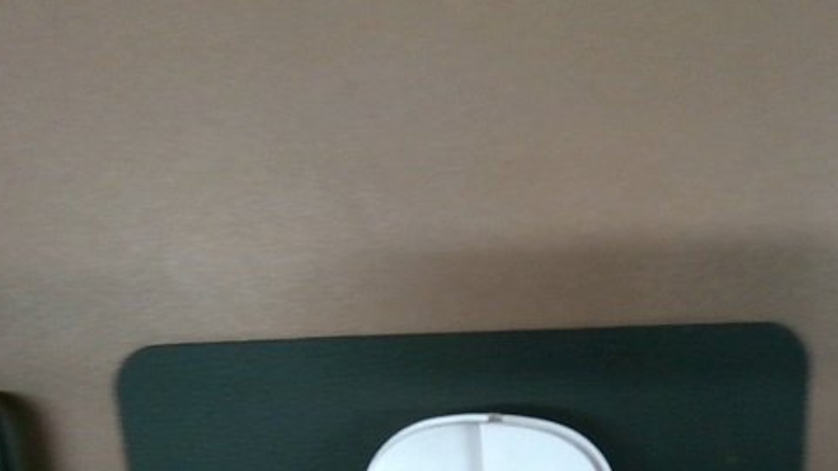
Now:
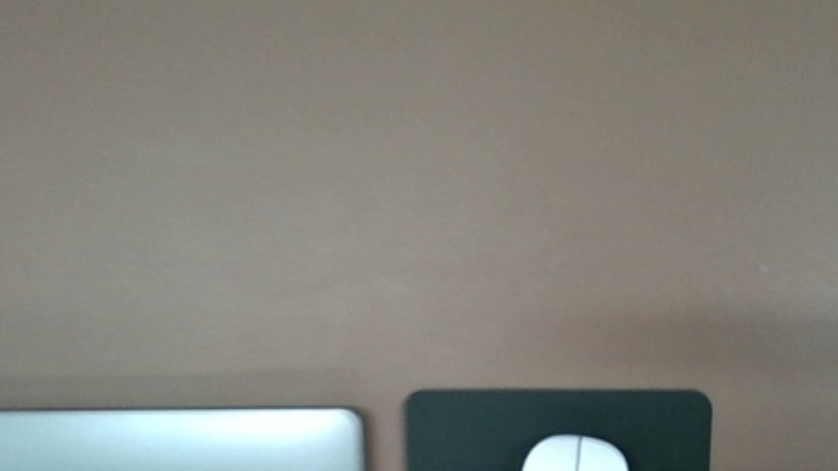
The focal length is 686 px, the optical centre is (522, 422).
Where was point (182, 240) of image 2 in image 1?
out of view
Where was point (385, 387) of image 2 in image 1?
[76, 346]
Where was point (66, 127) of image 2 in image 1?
out of view
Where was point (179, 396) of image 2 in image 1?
out of view
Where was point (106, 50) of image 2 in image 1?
out of view
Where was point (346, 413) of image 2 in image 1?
out of view
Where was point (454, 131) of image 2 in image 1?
out of view
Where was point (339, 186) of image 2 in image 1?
out of view
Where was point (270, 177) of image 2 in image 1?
out of view
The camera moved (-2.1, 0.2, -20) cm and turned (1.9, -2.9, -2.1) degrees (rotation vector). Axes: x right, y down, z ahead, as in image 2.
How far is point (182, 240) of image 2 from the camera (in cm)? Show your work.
In image 1: out of view, so can't triangulate
Depth ~ 35.1 cm
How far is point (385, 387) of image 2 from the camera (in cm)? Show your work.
In image 1: (76, 346)
Lens distortion: small
Corrected for the turn = (76, 346) rotated by (-1.9, 2.9, 2.1) degrees = (128, 356)
Parallax in x = 128 - 385 = -257 px
Pixels from centre = 128 - 522 = -394 px
Depth = (focal length * move right - pixels from centre * move ahead) / parallax = (686 * (-2.1) - (-394) * (-20)) / (-257) = (-1440.6 - 7880) / (-257) = -9320.6 / (-257) = 36.3 cm
